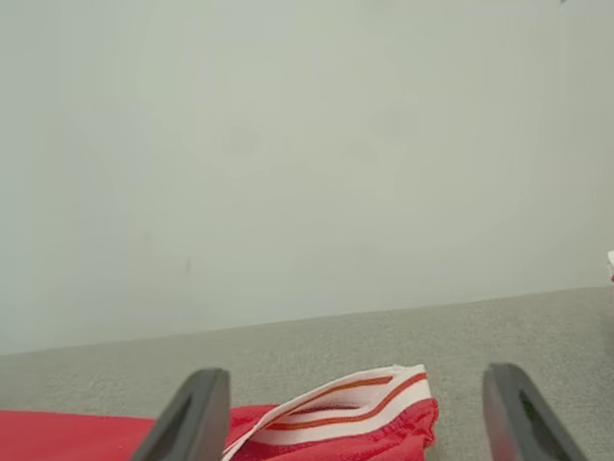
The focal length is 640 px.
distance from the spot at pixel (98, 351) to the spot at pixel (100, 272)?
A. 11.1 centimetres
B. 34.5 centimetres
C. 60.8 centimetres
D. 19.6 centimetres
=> D
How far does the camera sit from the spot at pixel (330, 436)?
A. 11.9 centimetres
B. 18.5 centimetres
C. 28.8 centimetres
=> C
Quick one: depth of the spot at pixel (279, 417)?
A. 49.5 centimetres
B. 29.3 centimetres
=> B
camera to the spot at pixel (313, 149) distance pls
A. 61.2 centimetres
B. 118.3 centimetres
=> A
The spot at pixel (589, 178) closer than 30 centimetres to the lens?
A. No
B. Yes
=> A
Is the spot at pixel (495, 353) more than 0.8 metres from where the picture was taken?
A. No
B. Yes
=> A
